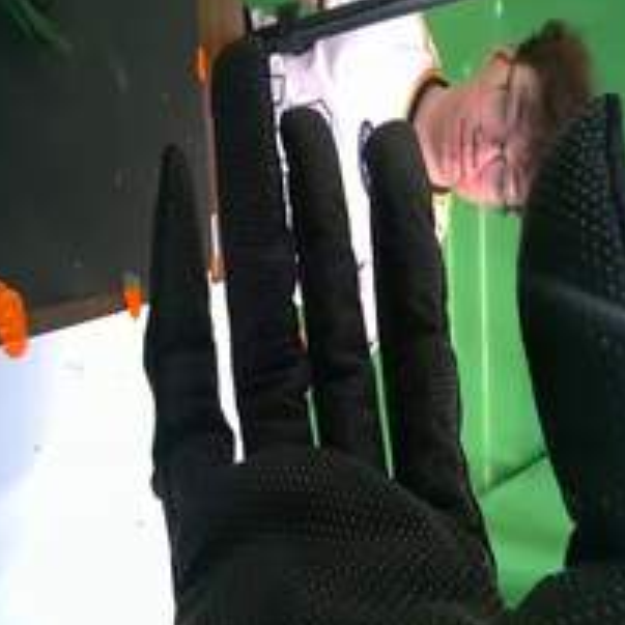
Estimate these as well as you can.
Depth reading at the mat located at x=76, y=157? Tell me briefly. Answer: About 19.2 cm.
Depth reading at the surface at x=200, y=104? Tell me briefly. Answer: About 32.6 cm.
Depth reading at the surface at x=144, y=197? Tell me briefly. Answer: About 24.6 cm.
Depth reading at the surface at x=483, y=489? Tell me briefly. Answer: About 119.6 cm.
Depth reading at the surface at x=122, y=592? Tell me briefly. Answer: About 20.8 cm.
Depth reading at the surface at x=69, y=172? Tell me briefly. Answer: About 18.8 cm.
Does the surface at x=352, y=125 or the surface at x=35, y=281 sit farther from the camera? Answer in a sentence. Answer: That would be the surface at x=352, y=125.
